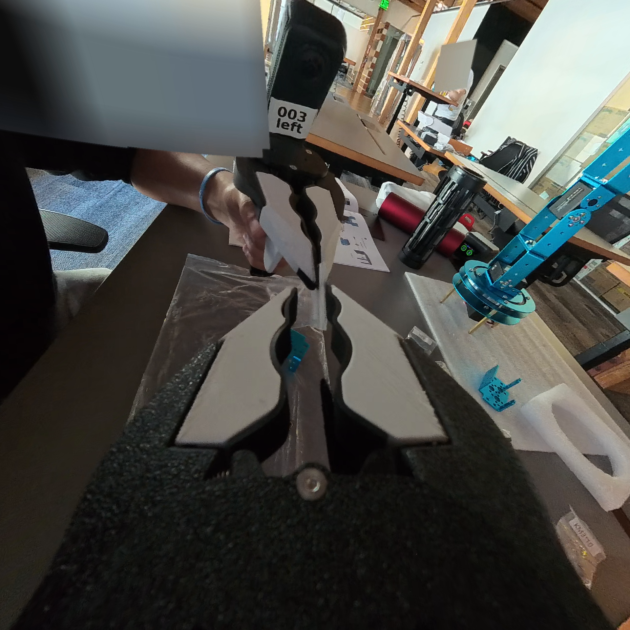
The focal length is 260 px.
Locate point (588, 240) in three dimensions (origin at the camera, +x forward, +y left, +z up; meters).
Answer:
(1.420, -1.469, 0.399)

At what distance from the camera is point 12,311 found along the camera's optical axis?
0.28 meters

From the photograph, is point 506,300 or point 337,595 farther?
point 506,300

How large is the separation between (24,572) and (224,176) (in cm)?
34.6

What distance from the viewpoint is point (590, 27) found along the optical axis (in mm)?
3943

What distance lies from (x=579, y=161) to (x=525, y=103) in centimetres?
180.7

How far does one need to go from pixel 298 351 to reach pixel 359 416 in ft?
0.67

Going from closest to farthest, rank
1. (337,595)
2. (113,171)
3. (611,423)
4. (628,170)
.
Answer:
(337,595)
(628,170)
(113,171)
(611,423)

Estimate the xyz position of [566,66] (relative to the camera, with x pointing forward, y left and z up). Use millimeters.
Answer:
(4193, -3990, 3938)

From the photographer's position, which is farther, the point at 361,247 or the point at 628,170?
the point at 361,247

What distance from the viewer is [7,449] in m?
0.17

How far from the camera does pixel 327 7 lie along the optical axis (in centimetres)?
469.5

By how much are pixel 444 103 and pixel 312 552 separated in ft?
15.27

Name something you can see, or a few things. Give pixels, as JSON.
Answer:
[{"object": "clear plastic bag", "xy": [218, 300]}]

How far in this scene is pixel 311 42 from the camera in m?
0.17

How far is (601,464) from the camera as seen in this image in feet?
1.10

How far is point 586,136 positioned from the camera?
384.5 centimetres

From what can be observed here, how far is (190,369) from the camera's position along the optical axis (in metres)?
0.08
